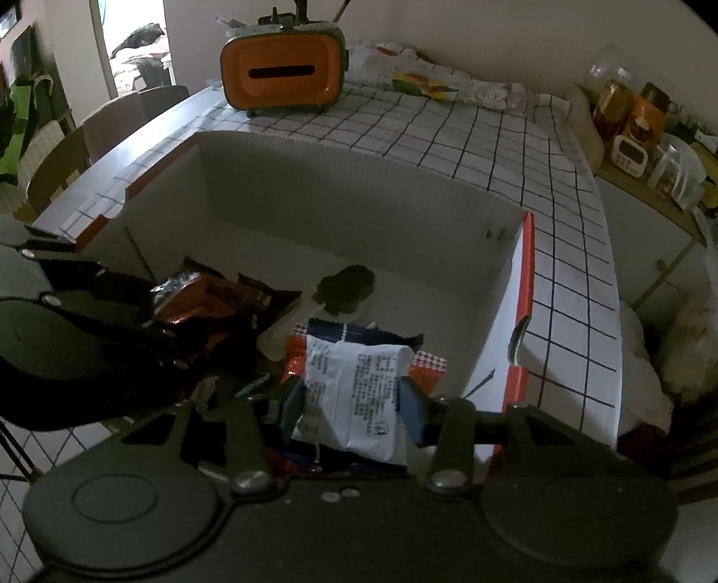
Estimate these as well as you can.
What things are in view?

In view are a cardboard box with packets in it, a checked tablecloth, an orange box with a slot, chairs, and jars on a side cabinet.

How far does the orange tissue holder @ (x=283, y=76) lie from the point of view of this shot?

16.1 inches

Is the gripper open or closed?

The gripper is partly open, with its jaws on either side of a packet.

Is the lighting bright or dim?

Dim

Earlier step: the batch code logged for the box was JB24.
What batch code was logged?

The batch code logged was JB24.

